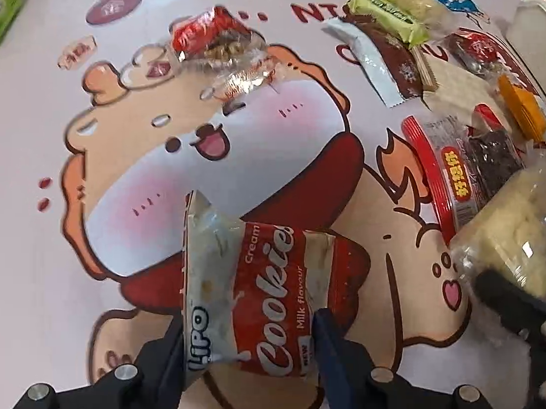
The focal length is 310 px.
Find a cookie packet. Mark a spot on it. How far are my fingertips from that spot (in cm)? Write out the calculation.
Where the fingertips would meet: pixel (249, 319), depth ≈ 13.1 cm
Cookie packet: pixel (262, 295), depth ≈ 10.4 cm
Forward = object depth - fingertip depth = 10.4 - 13.1 = -2.7 cm
Right of the fingertips ≈ 0.5 cm
Down from the fingertips ≈ -1.6 cm
Total distance = √(forward² + right² + down²) = √((-2.7)² + 0.5² + (-1.6)²) = 3.2 cm
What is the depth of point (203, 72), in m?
0.166
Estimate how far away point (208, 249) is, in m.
0.098
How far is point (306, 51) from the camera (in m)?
0.175
